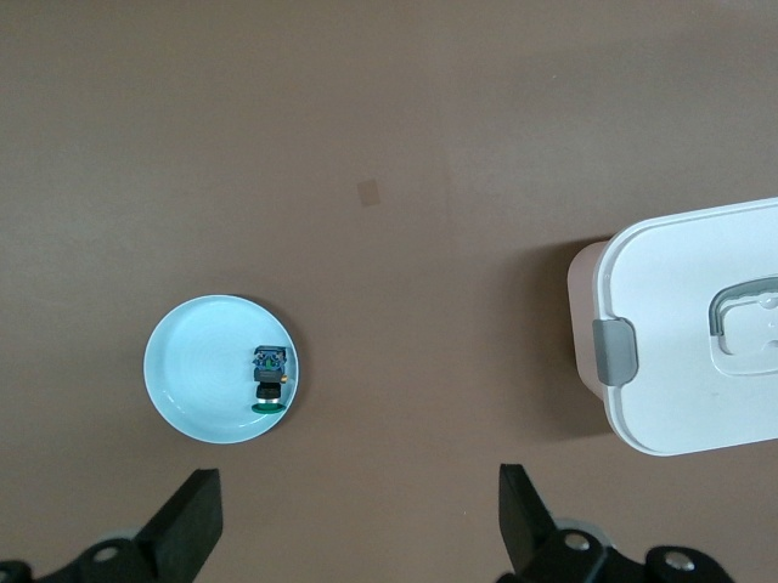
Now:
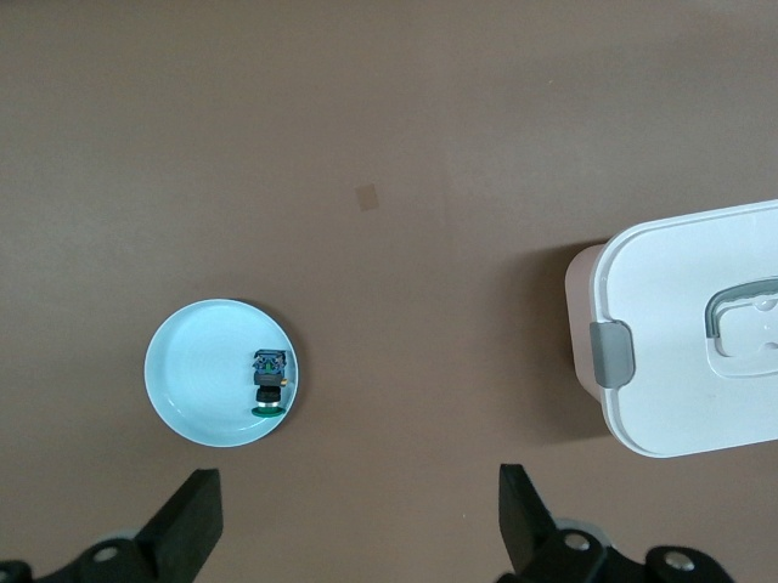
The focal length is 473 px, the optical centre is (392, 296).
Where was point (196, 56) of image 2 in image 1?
[196, 49]
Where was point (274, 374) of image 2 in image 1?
[274, 371]
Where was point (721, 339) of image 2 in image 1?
[725, 337]
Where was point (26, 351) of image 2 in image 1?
[24, 347]
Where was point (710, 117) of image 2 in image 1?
[715, 113]
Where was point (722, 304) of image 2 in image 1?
[726, 301]
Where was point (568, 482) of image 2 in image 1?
[569, 480]
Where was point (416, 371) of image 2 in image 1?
[417, 367]
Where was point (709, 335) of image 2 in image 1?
[713, 333]
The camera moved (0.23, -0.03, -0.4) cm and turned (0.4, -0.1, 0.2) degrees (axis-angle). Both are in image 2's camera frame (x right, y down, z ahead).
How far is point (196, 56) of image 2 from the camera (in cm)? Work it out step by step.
Same point in image 1: (196, 49)
Lens distortion: small
With the camera's turn undone = (196, 49) rotated by (-0.4, 0.1, -0.2) degrees = (197, 54)
Shift in y = 54 - 56 = -2 px, too small to triangulate
Depth by eye ≈ 55.5 cm
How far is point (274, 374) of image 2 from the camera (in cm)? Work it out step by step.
Same point in image 1: (274, 371)
Lens distortion: small
With the camera's turn undone = (274, 371) rotated by (-0.4, 0.1, -0.2) degrees = (275, 375)
Shift in x = 275 - 274 = 1 px, too small to triangulate
Depth by eye ≈ 56.5 cm
